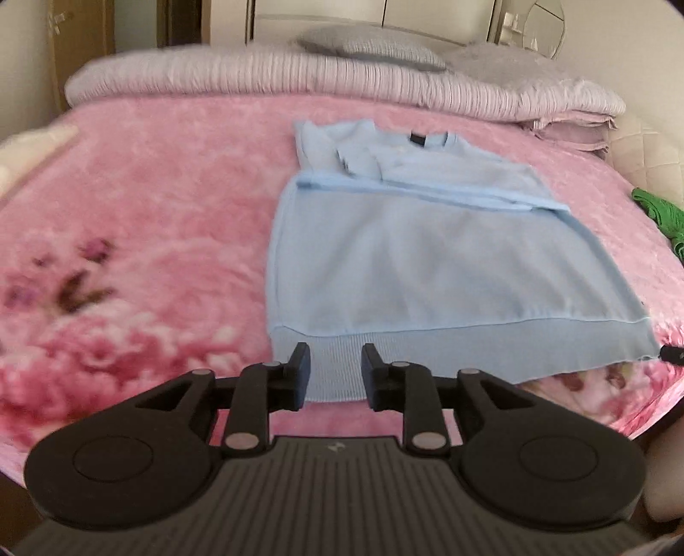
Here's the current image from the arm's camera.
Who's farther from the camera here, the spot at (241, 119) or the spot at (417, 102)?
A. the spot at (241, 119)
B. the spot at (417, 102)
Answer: B
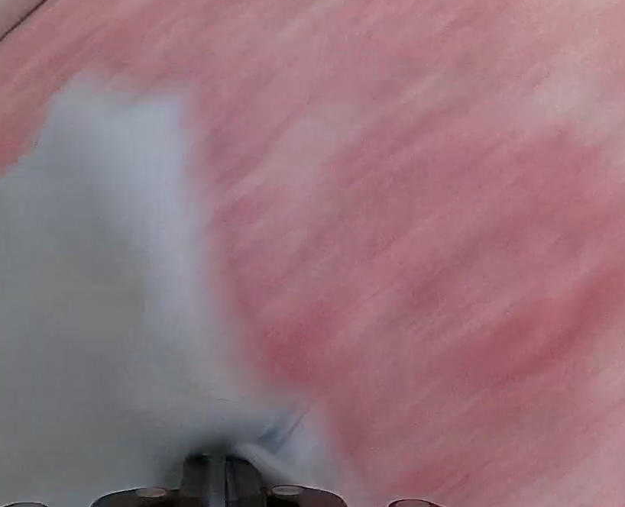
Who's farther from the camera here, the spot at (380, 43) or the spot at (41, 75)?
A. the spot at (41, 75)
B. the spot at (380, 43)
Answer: A
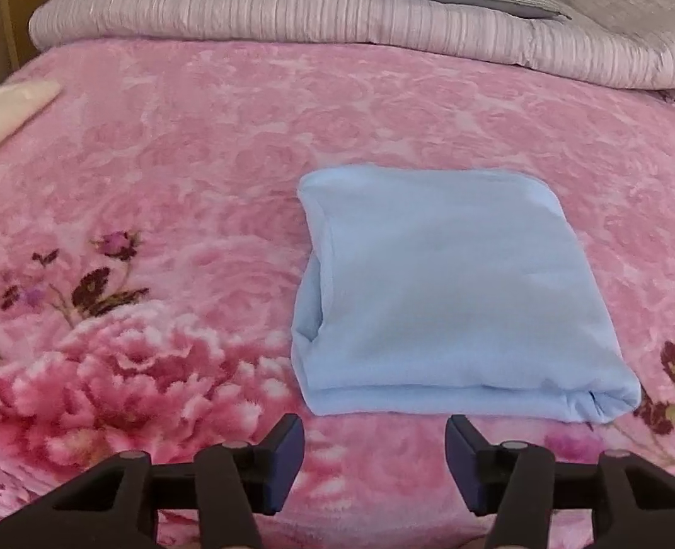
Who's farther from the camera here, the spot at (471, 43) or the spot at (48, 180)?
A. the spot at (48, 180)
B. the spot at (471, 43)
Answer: B
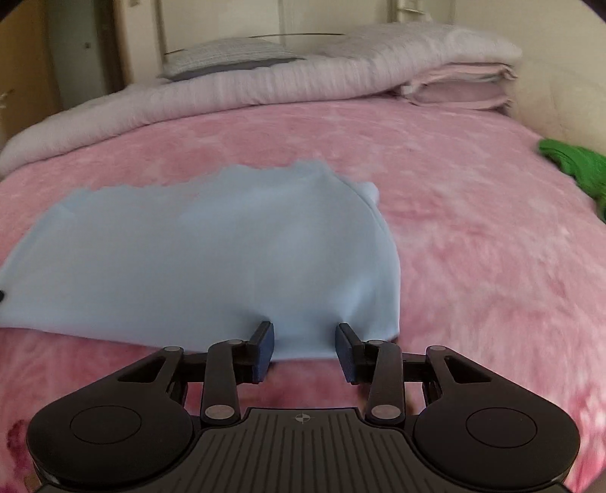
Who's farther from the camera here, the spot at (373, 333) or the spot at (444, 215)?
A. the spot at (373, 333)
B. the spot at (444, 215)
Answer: B
